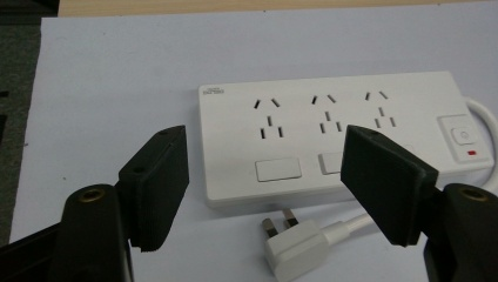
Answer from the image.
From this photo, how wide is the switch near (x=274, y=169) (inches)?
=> 0.5 inches
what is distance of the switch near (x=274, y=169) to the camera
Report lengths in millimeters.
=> 166 millimeters
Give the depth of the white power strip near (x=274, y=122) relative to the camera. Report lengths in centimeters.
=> 17.9 centimeters
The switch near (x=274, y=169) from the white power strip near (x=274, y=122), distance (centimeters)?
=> 3.4 centimeters
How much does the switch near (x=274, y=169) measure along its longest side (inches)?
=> 1.1 inches
